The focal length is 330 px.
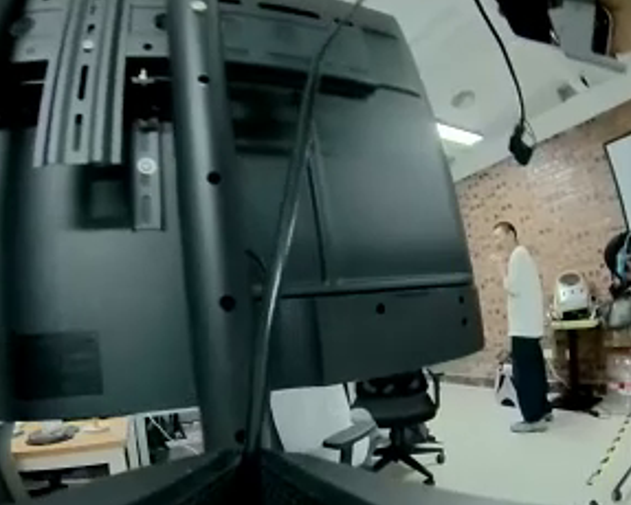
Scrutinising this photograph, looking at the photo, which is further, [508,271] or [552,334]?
[552,334]

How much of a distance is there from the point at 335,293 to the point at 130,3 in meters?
0.407

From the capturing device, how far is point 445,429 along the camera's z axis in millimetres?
2555

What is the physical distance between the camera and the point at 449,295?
46.0 cm

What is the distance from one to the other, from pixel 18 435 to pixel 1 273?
98.1 cm

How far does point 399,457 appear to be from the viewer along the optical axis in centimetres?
188.9

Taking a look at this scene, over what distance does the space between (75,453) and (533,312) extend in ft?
9.462

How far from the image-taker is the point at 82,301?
250 mm

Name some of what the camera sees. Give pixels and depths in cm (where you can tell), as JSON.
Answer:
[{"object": "thin black cable", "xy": [293, 200]}, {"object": "black screen stand", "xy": [93, 49], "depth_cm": 25.4}]

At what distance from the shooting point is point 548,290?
3144 mm

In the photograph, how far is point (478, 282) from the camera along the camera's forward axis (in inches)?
151.37

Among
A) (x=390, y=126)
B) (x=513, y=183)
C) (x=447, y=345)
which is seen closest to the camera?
(x=447, y=345)

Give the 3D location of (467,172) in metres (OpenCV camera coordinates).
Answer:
(1.821, -0.966, 3.933)

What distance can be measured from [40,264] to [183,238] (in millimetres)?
159

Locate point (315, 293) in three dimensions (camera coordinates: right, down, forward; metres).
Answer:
(0.001, 0.046, 0.379)

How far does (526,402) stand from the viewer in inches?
92.67

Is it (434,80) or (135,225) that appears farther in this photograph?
(434,80)

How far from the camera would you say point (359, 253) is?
0.429 m
